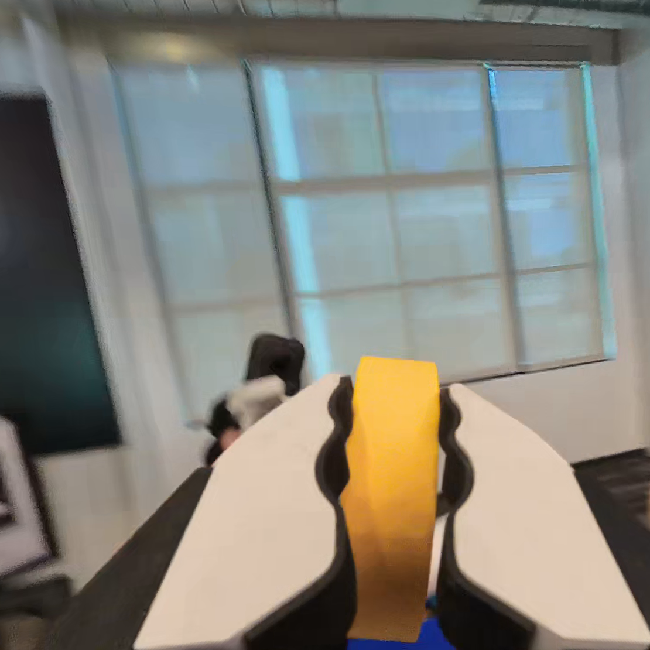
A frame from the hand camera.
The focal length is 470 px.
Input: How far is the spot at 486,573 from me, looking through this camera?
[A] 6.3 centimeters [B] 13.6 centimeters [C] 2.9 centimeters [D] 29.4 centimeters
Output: A
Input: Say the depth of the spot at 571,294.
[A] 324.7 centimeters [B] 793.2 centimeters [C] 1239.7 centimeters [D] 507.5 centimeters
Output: A
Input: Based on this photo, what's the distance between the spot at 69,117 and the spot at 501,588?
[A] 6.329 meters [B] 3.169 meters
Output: B
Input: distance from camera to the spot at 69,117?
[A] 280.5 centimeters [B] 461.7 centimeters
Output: A
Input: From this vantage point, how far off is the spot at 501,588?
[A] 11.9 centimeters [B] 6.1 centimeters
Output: B
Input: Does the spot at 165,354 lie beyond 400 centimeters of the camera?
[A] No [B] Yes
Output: A
